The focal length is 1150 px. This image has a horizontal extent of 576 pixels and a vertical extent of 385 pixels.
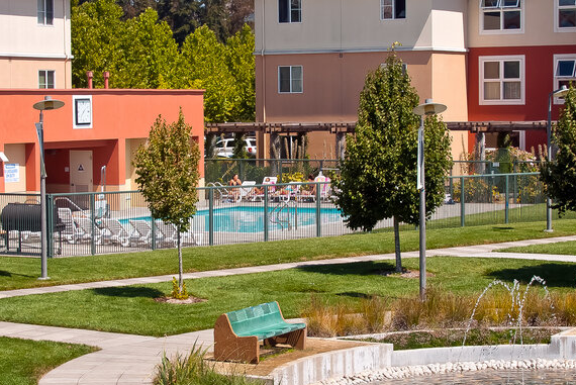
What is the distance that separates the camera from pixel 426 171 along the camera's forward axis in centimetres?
2557

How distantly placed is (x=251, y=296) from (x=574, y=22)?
114 feet

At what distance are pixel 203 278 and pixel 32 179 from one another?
19660mm

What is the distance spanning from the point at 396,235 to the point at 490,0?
31143mm

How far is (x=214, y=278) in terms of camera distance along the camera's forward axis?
2588cm

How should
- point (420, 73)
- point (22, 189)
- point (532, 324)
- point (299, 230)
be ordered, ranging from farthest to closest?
1. point (420, 73)
2. point (22, 189)
3. point (299, 230)
4. point (532, 324)

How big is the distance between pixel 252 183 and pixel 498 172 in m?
10.4

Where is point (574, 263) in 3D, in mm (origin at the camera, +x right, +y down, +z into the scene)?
(6894, 1702, 27746)

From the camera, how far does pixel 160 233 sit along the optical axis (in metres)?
32.3

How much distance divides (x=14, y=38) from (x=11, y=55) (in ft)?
2.58

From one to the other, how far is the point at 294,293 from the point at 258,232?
10234mm

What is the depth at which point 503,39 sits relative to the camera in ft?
180

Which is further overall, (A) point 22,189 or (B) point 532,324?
(A) point 22,189

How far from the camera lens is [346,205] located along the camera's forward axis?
26.4 metres

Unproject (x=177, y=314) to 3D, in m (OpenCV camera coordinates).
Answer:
(-2.07, 2.29, 21.55)

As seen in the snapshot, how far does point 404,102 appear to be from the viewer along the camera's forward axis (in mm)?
26073

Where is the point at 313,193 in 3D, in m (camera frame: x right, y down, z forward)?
(0.98, 0.04, 43.67)

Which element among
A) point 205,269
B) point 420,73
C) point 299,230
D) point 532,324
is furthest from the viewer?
point 420,73

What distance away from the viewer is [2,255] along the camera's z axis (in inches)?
1172

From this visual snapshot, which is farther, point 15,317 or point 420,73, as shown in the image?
point 420,73

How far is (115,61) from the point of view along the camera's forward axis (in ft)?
224

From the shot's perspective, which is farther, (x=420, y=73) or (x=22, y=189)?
(x=420, y=73)

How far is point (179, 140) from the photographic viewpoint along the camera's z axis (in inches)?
912
